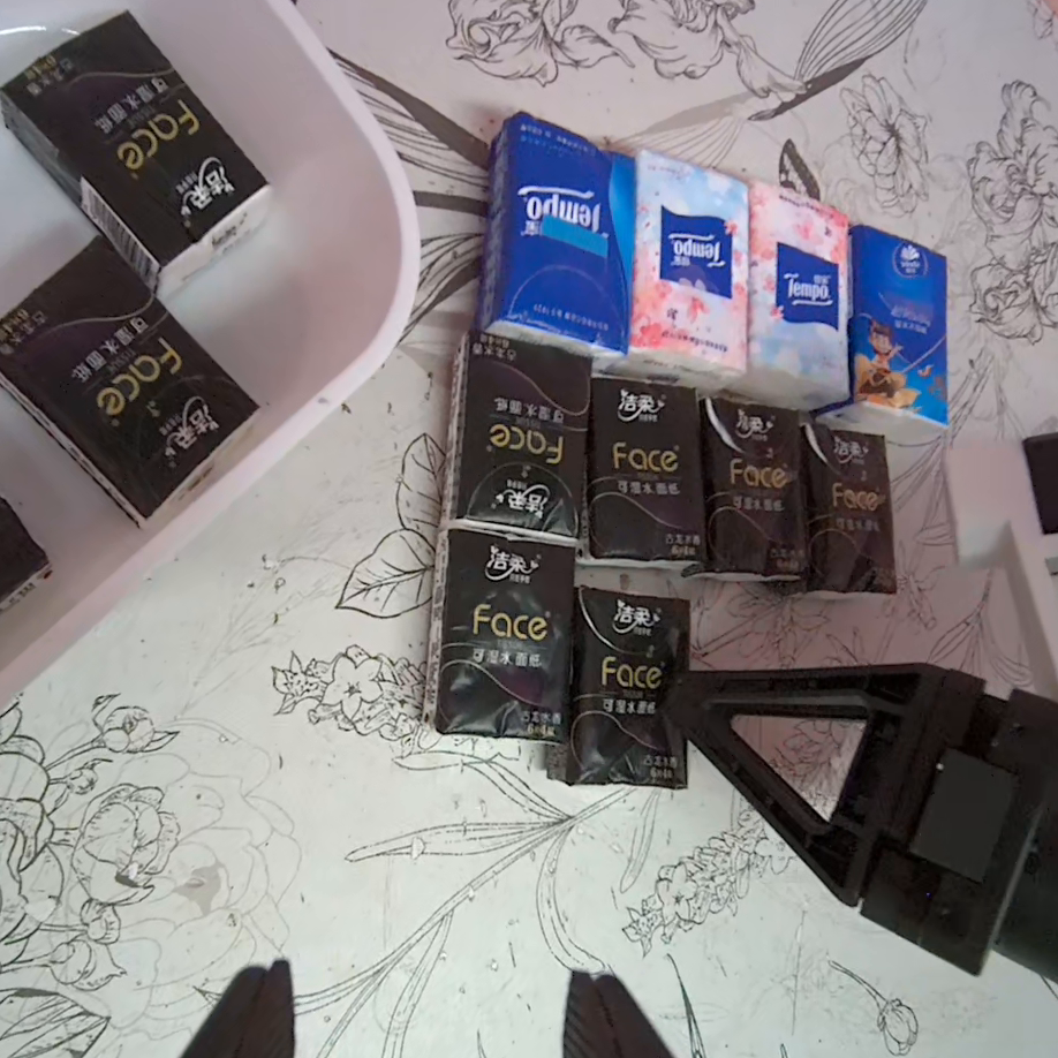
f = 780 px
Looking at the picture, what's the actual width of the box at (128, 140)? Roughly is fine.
About 0.05 m
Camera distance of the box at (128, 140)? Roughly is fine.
About 0.22 m
